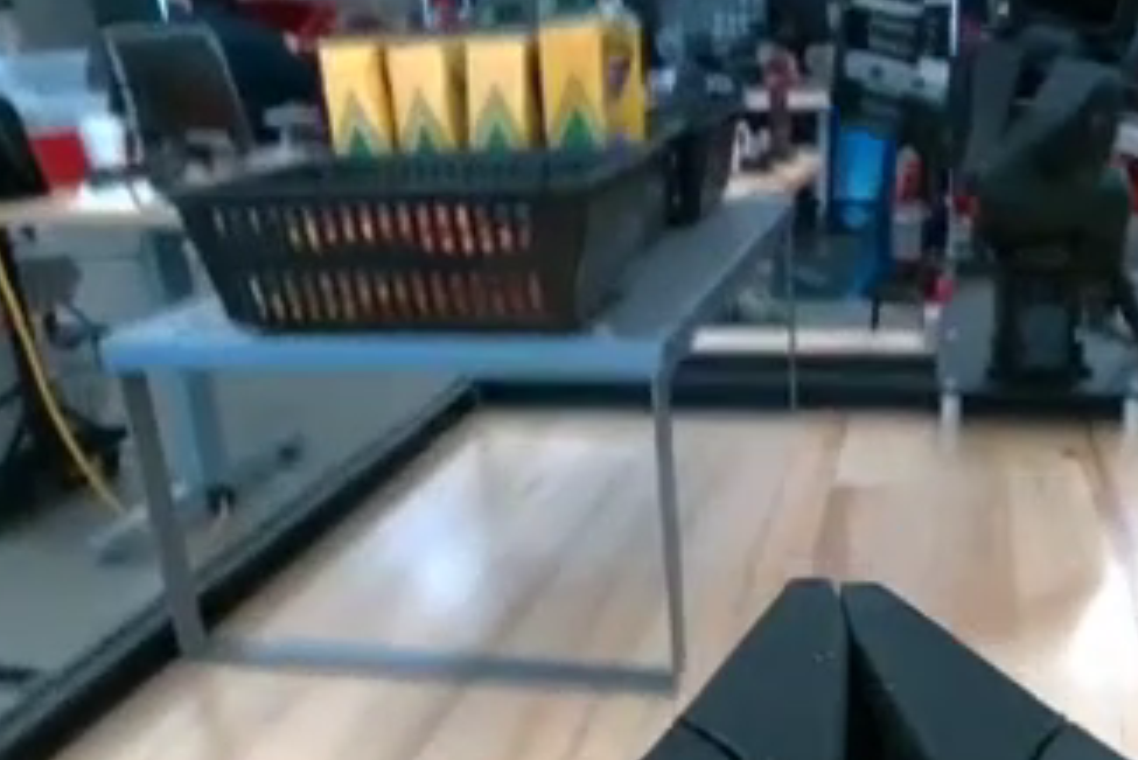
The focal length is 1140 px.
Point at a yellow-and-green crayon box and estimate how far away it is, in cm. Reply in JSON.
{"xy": [498, 50], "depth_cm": 47.4}
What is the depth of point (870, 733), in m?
0.085
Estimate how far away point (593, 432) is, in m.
0.697
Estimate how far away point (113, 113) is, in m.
2.483
